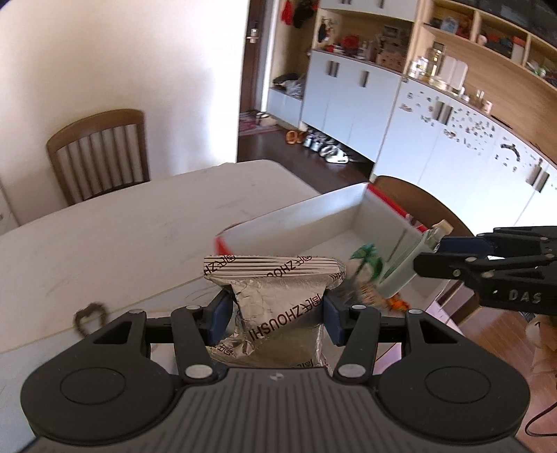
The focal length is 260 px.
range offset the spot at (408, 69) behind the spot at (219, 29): 57 cm
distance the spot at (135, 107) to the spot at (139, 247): 88 cm
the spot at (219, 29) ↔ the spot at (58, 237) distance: 108 cm
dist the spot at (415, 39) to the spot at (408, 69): 26 cm
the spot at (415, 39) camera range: 129 cm
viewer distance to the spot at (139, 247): 40 cm
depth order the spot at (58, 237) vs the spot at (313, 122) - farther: the spot at (313, 122)
